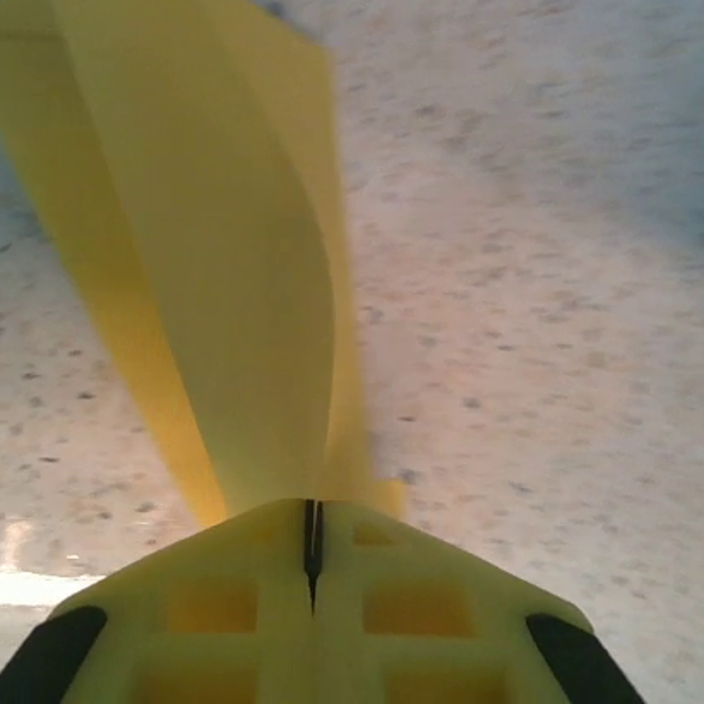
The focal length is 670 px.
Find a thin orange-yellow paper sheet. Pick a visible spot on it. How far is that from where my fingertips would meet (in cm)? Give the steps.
Where the fingertips would meet: at (315, 537), depth ≈ 9.3 cm
Thin orange-yellow paper sheet: at (160, 112), depth ≈ 13.2 cm
Ahead = object depth − fingertip depth = 13.2 − 9.3 = 3.9 cm
Right of the fingertips ≈ -3.0 cm
Down from the fingertips ≈ -7.0 cm
Total distance = √(ahead² + right² + down²) = √(3.9² + (-3.0)² + (-7.0)²) = 8.6 cm
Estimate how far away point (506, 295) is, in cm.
17.8
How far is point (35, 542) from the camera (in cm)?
14.0
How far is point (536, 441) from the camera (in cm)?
19.1
